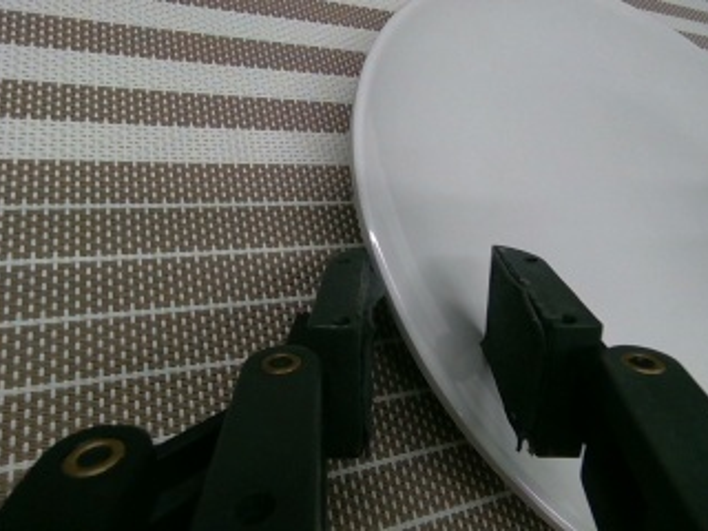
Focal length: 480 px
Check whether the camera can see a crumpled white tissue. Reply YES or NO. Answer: NO
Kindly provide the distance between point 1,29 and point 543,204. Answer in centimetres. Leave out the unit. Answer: 14.9
